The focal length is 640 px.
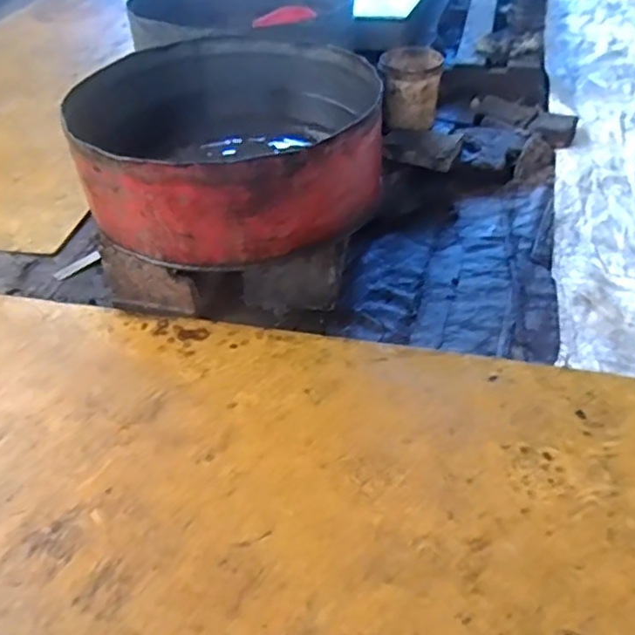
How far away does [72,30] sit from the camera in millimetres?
2432

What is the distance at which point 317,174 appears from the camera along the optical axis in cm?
99.8

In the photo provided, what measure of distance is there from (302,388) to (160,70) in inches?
28.21

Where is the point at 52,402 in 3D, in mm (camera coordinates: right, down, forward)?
(-446, 143, 1084)

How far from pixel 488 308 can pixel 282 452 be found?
50.3 cm

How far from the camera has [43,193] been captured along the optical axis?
1.551 m

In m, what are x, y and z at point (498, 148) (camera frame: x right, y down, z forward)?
(0.447, -0.417, 1.578)

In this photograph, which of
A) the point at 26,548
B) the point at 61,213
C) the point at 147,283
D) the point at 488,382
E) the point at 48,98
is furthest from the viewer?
the point at 48,98

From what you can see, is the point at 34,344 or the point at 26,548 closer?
the point at 26,548

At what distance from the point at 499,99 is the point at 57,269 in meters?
1.259

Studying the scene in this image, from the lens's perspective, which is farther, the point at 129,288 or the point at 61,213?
the point at 61,213

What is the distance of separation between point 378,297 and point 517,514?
0.504 metres

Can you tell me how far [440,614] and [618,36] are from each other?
6.809ft

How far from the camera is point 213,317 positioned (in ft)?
4.036

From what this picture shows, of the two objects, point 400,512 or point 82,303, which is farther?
point 82,303

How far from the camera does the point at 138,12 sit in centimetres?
150.1

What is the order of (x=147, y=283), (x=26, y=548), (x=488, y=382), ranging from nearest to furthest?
(x=26, y=548) → (x=488, y=382) → (x=147, y=283)

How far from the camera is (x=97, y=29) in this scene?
2.426m

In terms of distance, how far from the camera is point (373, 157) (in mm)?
1134

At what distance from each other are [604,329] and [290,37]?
853 mm

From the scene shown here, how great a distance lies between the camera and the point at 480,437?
1009mm

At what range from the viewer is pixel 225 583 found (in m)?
0.856

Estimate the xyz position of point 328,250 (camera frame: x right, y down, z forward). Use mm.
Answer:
(20, -121, 1157)
